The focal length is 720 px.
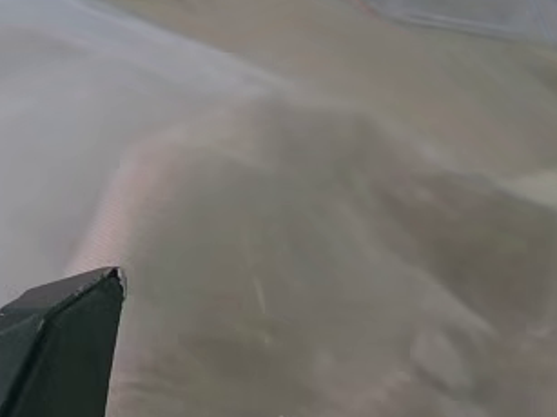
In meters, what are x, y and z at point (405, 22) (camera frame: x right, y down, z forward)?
(0.081, -0.117, 0.460)

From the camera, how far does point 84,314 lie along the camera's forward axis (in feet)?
0.279

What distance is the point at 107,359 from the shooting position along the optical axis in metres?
0.098

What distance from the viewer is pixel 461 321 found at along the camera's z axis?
0.225m

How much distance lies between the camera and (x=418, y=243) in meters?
0.248

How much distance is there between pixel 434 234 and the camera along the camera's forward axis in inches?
9.98

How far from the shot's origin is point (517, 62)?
1.635 feet

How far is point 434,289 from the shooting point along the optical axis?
0.232m

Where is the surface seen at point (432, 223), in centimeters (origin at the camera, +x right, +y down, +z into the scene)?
(5.6, 0.6, 25.8)

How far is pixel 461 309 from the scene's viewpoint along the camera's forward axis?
0.231m

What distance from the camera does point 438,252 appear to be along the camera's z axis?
25.0cm
